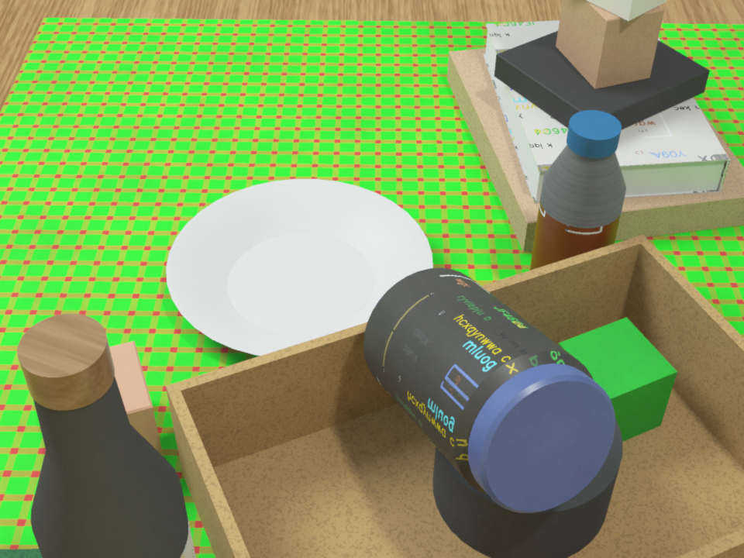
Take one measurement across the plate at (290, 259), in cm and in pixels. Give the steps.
Real span ≈ 17.5 cm
Opposite edges: (171, 297), (414, 220)
Span in the image = √((414 − 171)² + (297 − 220)²) = 255 px
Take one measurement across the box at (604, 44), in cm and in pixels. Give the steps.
Real span ≈ 7.5 cm
Opposite edges: (557, 41), (655, 49)
Span in the image = √((655 − 557)² + (49 − 41)²) = 98 px
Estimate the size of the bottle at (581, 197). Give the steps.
Real span ≈ 8.9 cm
Opposite edges: (573, 256), (595, 110)
Span in the image = √((595 − 573)² + (256 − 110)²) = 148 px
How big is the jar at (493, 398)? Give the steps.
Real span ≈ 14.2 cm
Opposite edges: (374, 307), (594, 476)
Span in the image = √((594 − 374)² + (476 − 307)²) = 277 px
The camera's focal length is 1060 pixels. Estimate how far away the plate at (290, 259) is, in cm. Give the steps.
Distance from the camera = focal length × real span ÷ span in the image = 1060 × 17.5 ÷ 255 = 72.7 cm
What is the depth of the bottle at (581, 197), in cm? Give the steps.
Distance from the camera = focal length × real span ÷ span in the image = 1060 × 8.9 ÷ 148 = 63.7 cm
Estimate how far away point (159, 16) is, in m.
2.465
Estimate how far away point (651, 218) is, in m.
0.744
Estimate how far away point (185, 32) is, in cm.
96.0
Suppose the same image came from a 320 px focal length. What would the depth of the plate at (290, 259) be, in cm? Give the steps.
Distance from the camera = focal length × real span ÷ span in the image = 320 × 17.5 ÷ 255 = 22.0 cm
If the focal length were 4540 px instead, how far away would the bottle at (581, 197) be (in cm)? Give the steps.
Distance from the camera = focal length × real span ÷ span in the image = 4540 × 8.9 ÷ 148 = 273.0 cm
